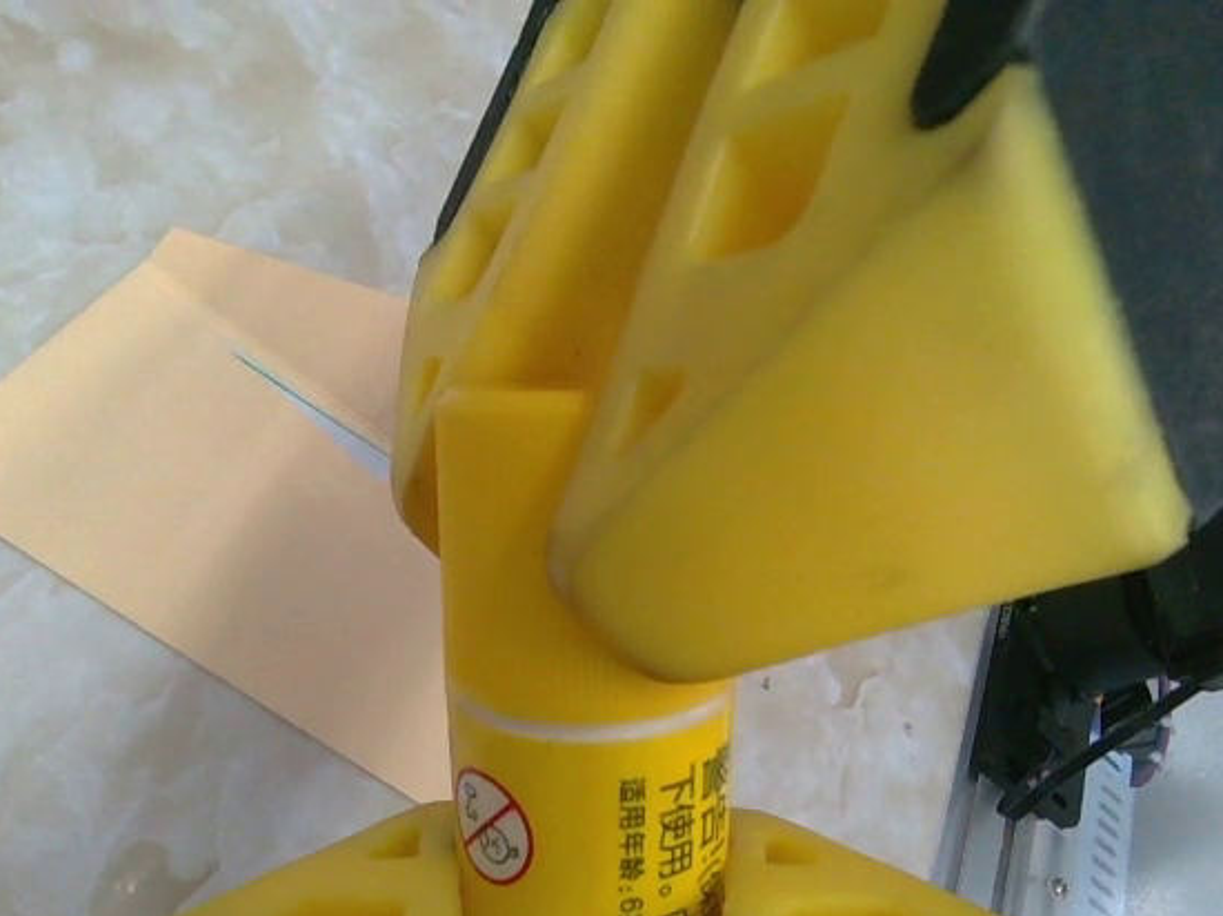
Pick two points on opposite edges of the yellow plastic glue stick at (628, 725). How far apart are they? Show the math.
Physical size ≈ 2.3 cm
Endpoints: (452, 735), (730, 720)
Apparent size = √((730 - 452)² + (735 - 720)²) = 278 px
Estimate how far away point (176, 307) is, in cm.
31.5
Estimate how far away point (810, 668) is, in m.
0.401
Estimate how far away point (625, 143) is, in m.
0.073
